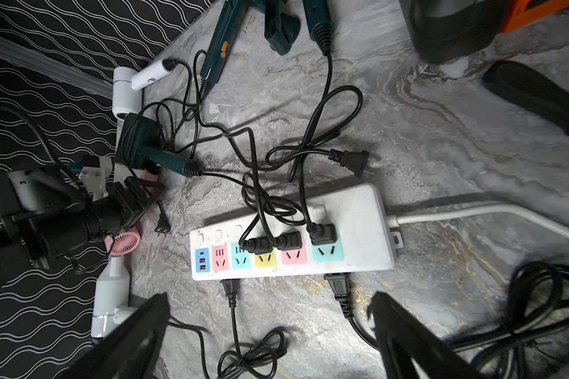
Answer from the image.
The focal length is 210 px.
Operator: Depth reading at the white power strip? Reply in plain English.
Robot: I'd say 0.208 m.
Operator: Would the gripper still be short of the black plug located at x=229, y=283 after advancing 0.08 m in the direction it points?
Robot: yes
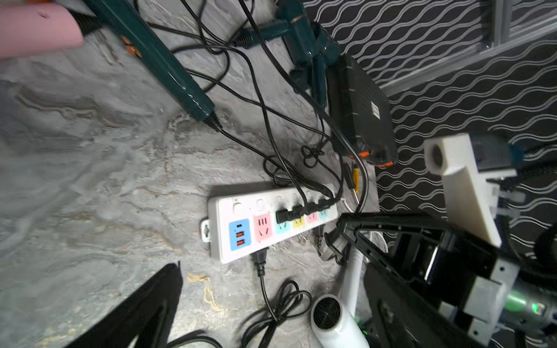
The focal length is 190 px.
Operator: Depth reading at the white power strip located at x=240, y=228? Reply in plain English.
Robot: I'd say 0.264 m.
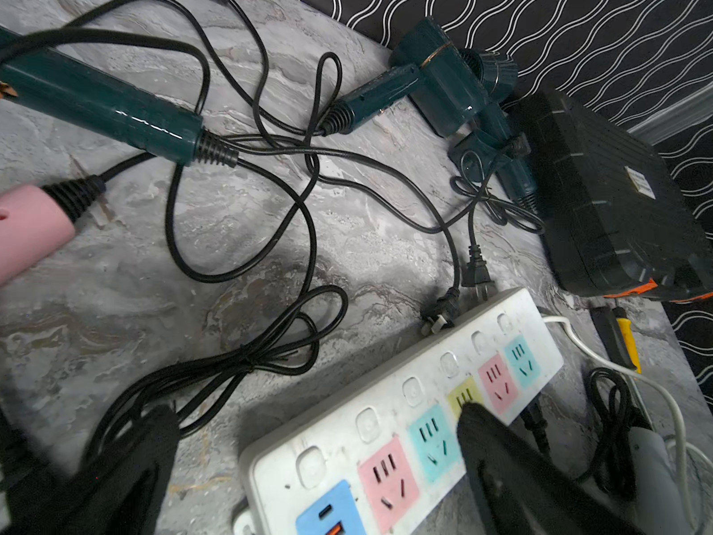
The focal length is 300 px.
Operator: Depth reading at the plug located at x=437, y=314? Reply in plain English.
Robot: I'd say 0.254 m.
